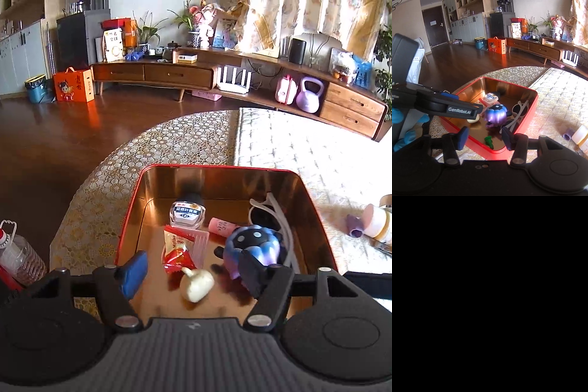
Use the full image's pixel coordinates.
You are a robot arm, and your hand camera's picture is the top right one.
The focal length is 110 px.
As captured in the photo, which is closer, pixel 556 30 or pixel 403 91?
pixel 403 91

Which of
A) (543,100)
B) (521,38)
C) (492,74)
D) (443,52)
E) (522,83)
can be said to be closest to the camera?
(543,100)

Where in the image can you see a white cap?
(580,134)

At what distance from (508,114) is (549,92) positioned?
0.697 ft

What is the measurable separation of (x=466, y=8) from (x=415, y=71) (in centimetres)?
372.3

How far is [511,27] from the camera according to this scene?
183.3 centimetres

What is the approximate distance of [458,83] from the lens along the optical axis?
1476mm

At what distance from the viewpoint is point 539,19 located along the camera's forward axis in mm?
1548

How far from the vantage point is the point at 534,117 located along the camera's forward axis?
278mm

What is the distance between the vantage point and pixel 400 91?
0.088 m

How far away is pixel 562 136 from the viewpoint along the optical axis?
219 mm

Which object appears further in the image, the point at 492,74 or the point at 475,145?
the point at 492,74

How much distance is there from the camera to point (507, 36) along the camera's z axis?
6.740 feet

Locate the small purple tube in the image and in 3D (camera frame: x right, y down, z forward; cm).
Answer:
(567, 134), at (18.1, 8.2, 20.3)

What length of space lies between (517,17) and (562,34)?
1042 mm

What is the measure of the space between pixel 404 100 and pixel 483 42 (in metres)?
2.861

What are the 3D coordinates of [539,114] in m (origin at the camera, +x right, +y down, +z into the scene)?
(0.136, 0.044, 0.283)

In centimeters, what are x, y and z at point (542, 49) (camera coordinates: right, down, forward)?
(83.8, -78.4, 154.6)

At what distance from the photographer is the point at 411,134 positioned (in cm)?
13.4
